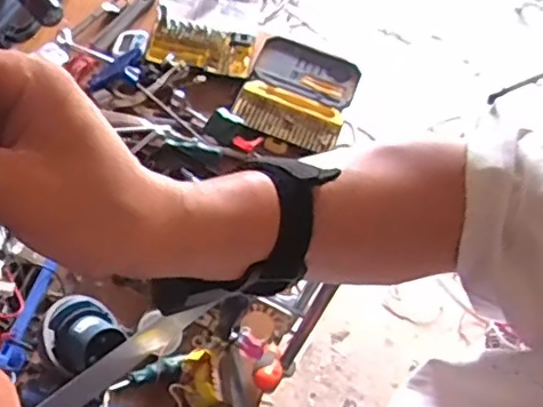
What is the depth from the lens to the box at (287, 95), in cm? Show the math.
Opposite edges: (242, 85), (342, 128)
Physical size across the line of sight ≈ 19.8 cm
Apparent size = √((342 − 242)² + (128 − 85)²) = 109 px
Focal length ≈ 640 px
Distance from the camera = focal length × physical size ÷ apparent size = 640 × 19.8 ÷ 109 = 116.3 cm
